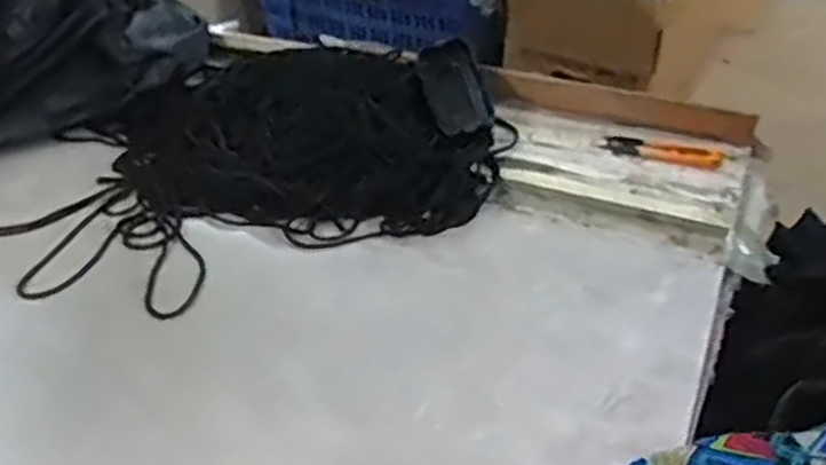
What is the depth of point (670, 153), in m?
0.76
